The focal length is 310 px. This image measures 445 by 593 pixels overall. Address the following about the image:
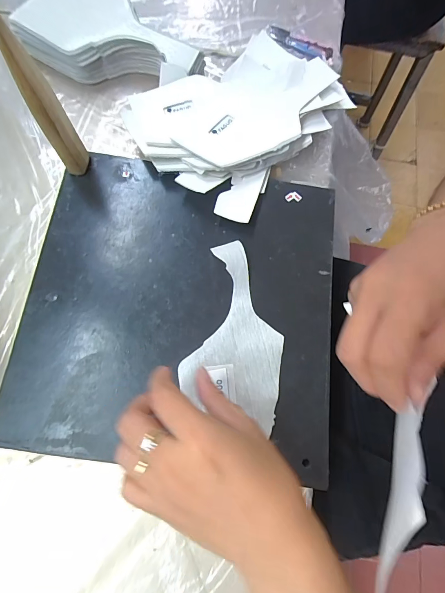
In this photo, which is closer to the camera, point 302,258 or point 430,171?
point 302,258

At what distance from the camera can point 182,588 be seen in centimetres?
26.0

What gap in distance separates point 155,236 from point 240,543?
0.874 ft

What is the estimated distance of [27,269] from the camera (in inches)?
13.14

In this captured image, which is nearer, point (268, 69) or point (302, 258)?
point (302, 258)

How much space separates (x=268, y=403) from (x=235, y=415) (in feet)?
0.283

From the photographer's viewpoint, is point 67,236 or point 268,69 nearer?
point 67,236

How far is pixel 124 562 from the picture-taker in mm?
265

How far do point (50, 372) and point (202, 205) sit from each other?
223mm

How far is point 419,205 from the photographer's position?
1254mm

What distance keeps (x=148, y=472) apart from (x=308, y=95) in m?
0.449

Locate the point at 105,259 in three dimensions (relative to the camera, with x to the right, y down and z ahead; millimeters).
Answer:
(-118, -38, 319)

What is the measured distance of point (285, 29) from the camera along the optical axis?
435mm

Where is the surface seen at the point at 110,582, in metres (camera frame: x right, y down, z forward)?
(-0.094, 0.239, 0.261)

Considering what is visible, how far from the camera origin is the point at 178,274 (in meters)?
0.319

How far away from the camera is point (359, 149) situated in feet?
1.474

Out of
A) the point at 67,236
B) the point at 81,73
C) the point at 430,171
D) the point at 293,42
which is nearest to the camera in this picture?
the point at 67,236

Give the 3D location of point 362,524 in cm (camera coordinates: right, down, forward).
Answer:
(16.3, 26.5, 35.9)

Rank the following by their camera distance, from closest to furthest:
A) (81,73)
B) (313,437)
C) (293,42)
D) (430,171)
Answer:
(313,437) → (81,73) → (293,42) → (430,171)

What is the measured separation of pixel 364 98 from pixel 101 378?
56.13 inches

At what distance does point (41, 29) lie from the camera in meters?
0.366

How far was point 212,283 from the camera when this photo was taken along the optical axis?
31.6cm

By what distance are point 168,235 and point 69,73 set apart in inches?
10.11
